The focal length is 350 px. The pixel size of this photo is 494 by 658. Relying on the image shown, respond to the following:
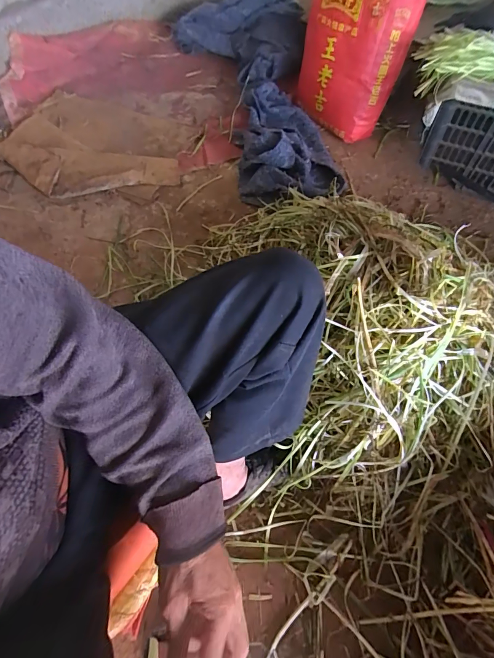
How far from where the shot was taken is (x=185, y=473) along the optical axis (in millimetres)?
355

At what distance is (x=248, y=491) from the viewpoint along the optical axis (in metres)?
0.589

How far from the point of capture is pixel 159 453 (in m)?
0.342

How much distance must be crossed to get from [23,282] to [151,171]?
0.854 meters

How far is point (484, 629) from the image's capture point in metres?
0.492

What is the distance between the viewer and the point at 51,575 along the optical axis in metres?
0.344

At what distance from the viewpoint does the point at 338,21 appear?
907 mm

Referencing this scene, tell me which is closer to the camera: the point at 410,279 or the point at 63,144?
the point at 410,279

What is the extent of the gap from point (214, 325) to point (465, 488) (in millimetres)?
583

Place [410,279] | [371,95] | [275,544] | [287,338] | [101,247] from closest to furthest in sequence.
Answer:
[287,338] → [410,279] → [275,544] → [101,247] → [371,95]

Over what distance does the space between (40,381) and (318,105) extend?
3.893 ft

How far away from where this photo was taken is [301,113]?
112.3 centimetres

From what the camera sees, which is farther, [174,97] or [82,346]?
[174,97]

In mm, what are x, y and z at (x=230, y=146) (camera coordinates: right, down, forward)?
(-50, -582, 1087)

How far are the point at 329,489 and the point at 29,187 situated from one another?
1110 mm

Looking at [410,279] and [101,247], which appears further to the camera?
[101,247]

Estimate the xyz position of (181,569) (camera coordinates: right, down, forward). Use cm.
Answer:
(-5.5, 20.8, 31.8)

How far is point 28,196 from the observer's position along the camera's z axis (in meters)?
1.016

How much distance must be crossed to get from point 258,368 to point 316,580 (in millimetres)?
427

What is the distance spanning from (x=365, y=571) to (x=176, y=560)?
42.8 centimetres

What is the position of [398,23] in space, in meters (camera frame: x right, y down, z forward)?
(0.403, -0.810, 0.861)

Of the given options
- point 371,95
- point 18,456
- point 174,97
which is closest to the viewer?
point 18,456

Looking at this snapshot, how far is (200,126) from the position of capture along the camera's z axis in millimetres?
1156
